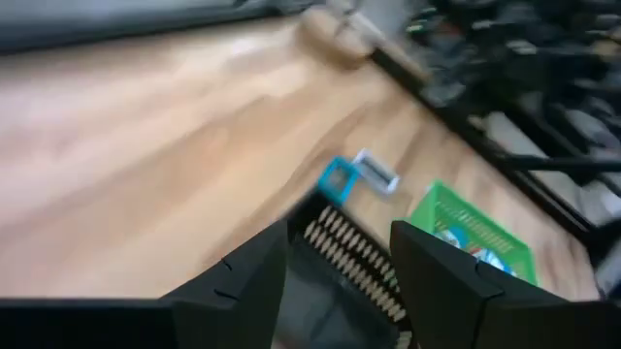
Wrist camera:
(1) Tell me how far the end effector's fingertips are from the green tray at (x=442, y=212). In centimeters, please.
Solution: About 30.4 centimeters
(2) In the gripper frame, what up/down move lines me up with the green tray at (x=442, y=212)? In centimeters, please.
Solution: 11.2 centimeters down
